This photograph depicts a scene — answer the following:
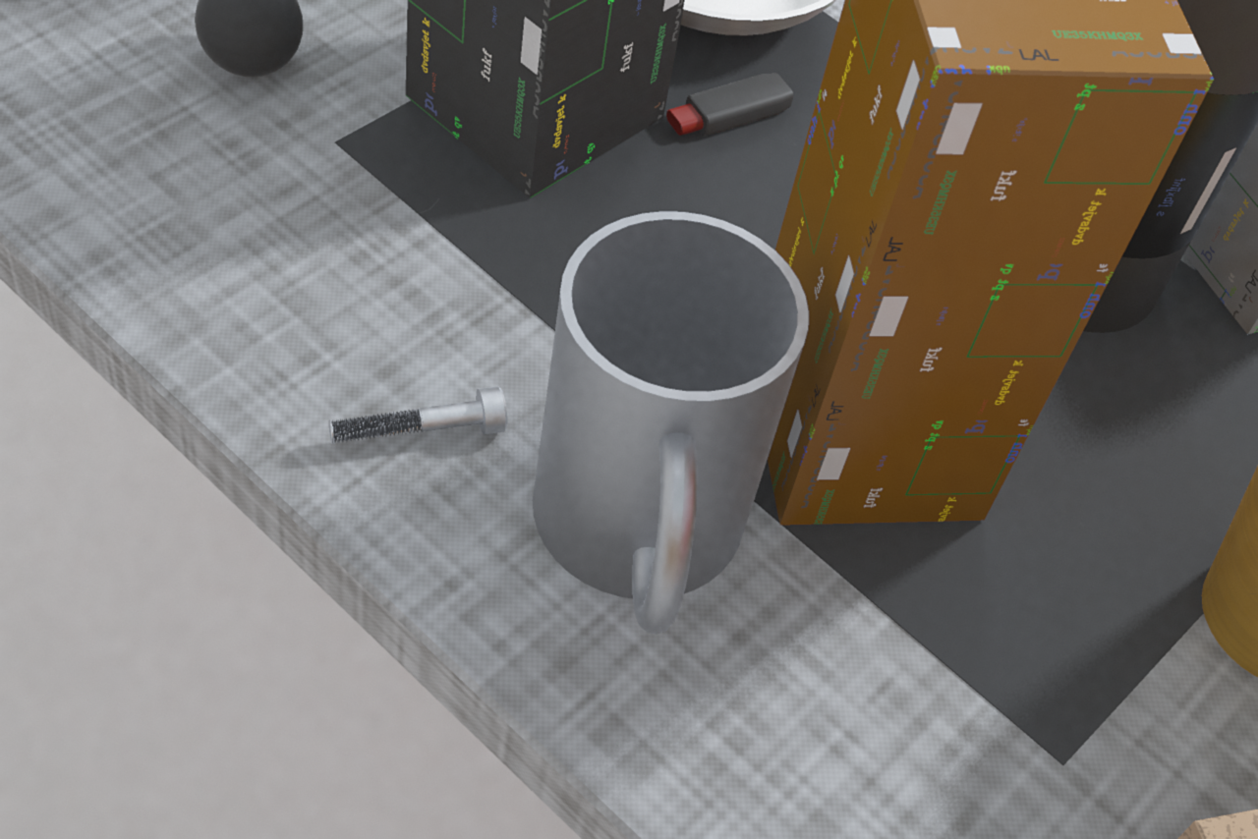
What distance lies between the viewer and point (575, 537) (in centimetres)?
50.3

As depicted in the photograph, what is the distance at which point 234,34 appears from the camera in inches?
23.97

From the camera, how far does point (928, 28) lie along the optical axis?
1.304ft

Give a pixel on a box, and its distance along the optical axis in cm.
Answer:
[962, 236], 43.6 cm

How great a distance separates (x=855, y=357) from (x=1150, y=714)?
152 mm

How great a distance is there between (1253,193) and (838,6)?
199 millimetres

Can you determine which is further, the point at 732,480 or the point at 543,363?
the point at 543,363

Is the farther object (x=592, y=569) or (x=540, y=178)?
(x=540, y=178)

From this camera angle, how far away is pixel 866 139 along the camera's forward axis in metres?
0.443

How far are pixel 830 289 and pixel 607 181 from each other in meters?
0.170

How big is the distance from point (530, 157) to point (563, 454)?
0.520ft

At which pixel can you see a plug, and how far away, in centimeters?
(731, 105), 64.5 centimeters

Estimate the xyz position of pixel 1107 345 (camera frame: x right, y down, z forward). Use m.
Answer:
(0.174, -0.027, 0.606)

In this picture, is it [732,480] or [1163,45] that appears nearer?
[1163,45]

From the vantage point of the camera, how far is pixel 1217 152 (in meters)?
0.541

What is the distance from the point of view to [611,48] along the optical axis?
0.590 meters

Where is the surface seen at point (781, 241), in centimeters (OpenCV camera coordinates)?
(4.9, -5.7, 53.2)

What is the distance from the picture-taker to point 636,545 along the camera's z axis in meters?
0.493

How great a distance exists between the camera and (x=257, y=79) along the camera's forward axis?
63.8 centimetres
